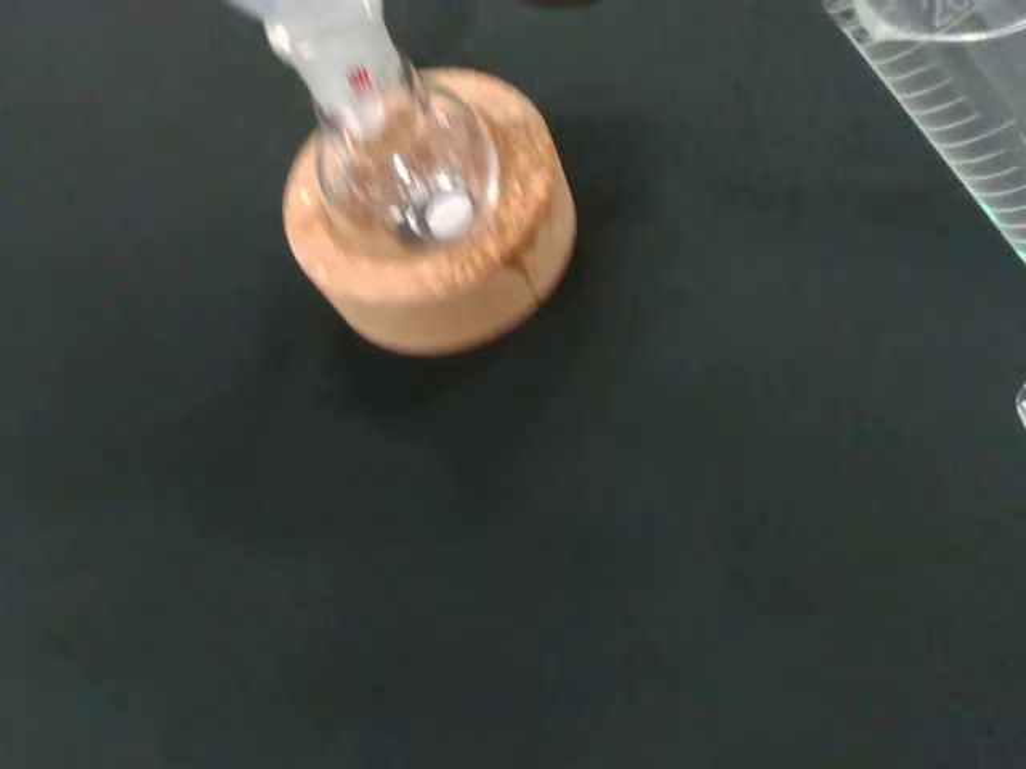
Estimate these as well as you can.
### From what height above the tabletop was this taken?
234 millimeters

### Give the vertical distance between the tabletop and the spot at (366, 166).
42 millimeters

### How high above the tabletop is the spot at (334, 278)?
27 millimeters

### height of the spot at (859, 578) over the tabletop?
0 millimeters

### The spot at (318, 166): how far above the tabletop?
39 millimeters

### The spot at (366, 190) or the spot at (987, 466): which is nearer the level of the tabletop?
the spot at (987, 466)

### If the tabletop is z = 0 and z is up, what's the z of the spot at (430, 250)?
28 millimeters

